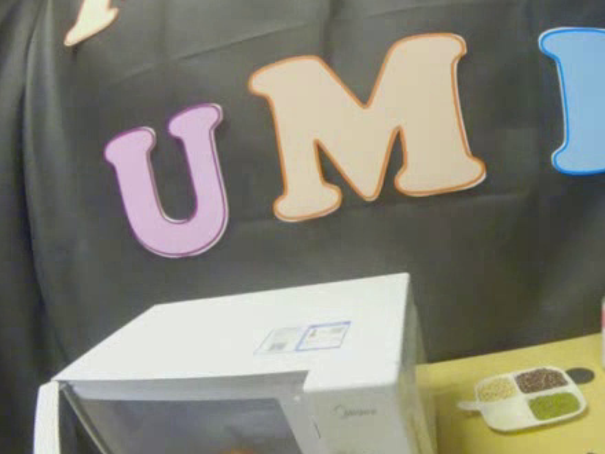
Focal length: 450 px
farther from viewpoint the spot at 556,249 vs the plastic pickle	not in the image
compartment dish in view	yes
